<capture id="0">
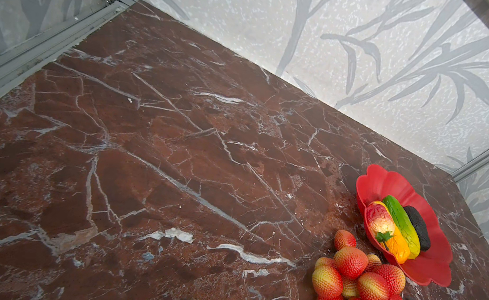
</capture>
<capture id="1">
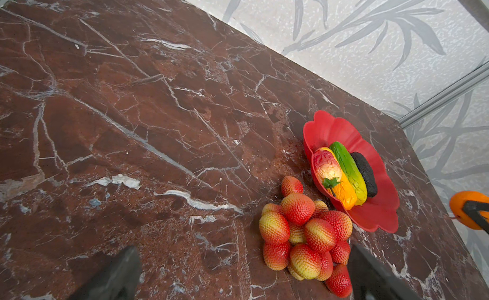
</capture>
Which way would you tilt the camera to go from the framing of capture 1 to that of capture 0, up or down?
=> up
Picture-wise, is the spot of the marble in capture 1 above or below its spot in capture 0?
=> above
